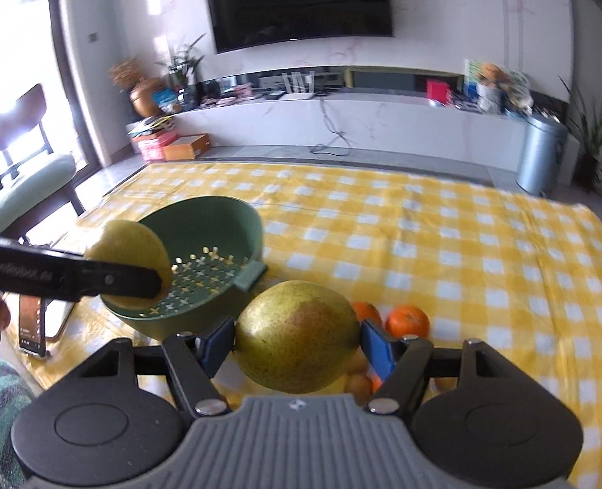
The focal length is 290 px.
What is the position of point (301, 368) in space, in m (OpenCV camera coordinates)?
(0.000, 0.052, 0.116)

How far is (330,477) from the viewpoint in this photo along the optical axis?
0.036m

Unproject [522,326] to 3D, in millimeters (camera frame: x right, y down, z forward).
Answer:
(246, 88, 247)

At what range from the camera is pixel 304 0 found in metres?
1.307

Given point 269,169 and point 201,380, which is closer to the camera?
point 201,380

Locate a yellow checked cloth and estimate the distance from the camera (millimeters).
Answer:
(460,243), 365 millimeters

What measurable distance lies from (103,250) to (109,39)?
9.965ft

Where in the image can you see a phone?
(32, 325)

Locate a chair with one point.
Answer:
(24, 184)

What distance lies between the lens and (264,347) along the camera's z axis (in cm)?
11.8

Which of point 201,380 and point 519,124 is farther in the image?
point 519,124

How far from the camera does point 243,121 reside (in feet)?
6.005

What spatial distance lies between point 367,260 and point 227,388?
22.2 cm

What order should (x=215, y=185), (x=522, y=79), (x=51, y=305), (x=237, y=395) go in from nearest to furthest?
1. (x=237, y=395)
2. (x=51, y=305)
3. (x=215, y=185)
4. (x=522, y=79)

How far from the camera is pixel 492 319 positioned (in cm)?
26.4

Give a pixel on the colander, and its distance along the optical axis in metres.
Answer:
(208, 247), 0.391 metres

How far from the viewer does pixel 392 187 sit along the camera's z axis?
0.495 metres

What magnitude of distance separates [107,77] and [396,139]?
8.372ft

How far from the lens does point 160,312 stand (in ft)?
1.068

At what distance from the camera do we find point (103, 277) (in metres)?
0.123

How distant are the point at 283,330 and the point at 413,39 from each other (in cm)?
187.3
